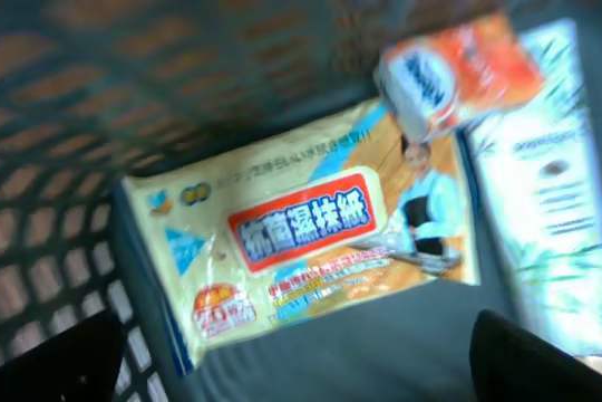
Input: If the photo were cut along a vertical line running between the small orange packet at <457, 73> and the yellow wipes pack, which piece would hold the small orange packet at <457, 73>, the right or left one?
Output: right
Input: If this image loads line by line from the top down, which of the yellow wipes pack or the small orange packet at <457, 73> appears on screen first?
Output: the small orange packet
Input: After swapping the small orange packet at <457, 73> with the yellow wipes pack, is the small orange packet at <457, 73> on the right or left side of the yellow wipes pack, as seen by the camera?
Output: left
Input: Turning the picture 90 degrees anticlockwise into portrait, which half would hold the basket at <95, 89>, the top or bottom?
Output: bottom
Input: Would the small orange packet at <457, 73> have a smaller row number than the yellow wipes pack in an image array where row 0 is the top?
Output: yes
